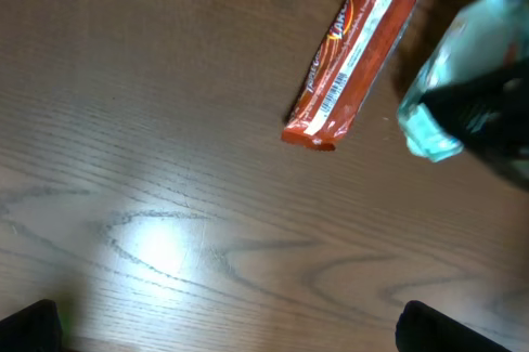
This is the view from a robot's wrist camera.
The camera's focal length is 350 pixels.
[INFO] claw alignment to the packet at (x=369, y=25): 10 cm to the right, 7 cm up.
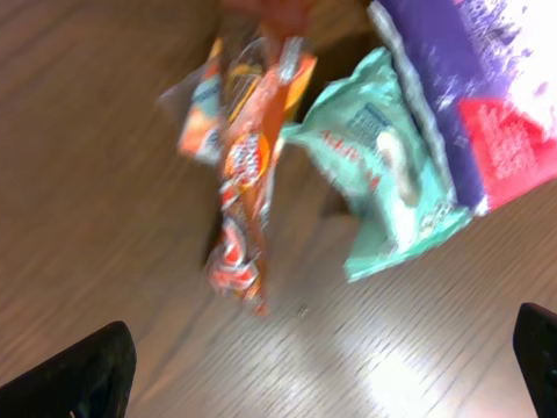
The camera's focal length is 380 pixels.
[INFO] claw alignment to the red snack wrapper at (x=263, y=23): 2 cm to the left, 8 cm up.
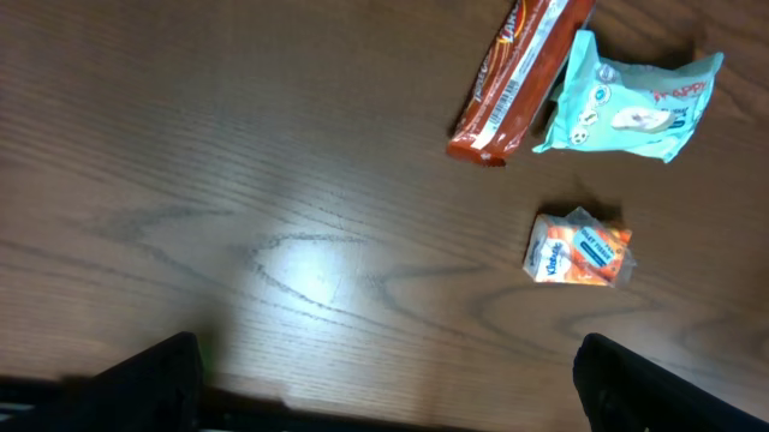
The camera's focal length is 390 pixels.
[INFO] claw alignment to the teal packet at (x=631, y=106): 16 cm to the right, 3 cm up.
